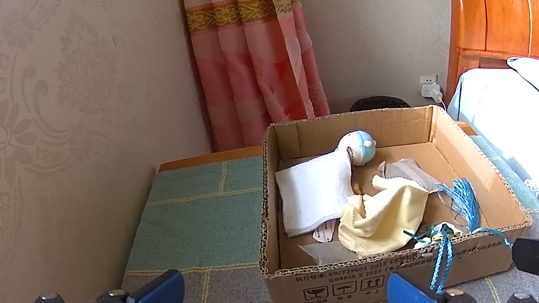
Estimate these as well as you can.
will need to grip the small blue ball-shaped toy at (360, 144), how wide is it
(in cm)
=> The small blue ball-shaped toy at (360, 144): about 4.6 centimeters.
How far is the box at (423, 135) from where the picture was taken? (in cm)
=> Depth: 43.6 centimeters.
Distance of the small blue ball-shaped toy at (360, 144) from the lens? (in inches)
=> 15.2 inches, roughly.
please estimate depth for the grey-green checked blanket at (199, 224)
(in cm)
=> Its depth is about 39.1 centimeters.
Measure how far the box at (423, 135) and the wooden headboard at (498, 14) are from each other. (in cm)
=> The distance is about 93.4 centimeters.
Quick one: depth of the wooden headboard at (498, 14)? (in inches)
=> The camera is 32.5 inches from the wooden headboard at (498, 14).
